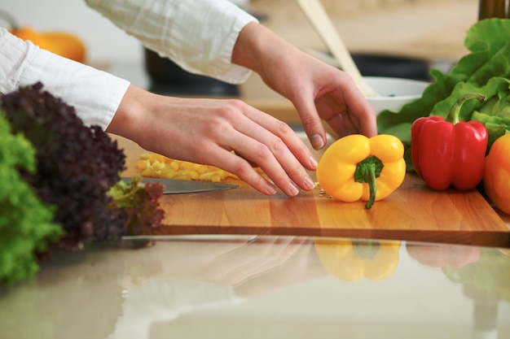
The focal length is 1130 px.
Relative to the camera, the red bell pepper at pixel <450, 149> sits at a depth of 1.3 m.
In the depth comparison of point <134, 24> and point <217, 210>, the closer one is point <217, 210>.
In terms of distance to the camera, between point <389, 179> and point <89, 275> the larger belongs to point <389, 179>.
The direct distance between the red bell pepper at pixel <450, 149> and point <217, 210> works out to 0.3 m.
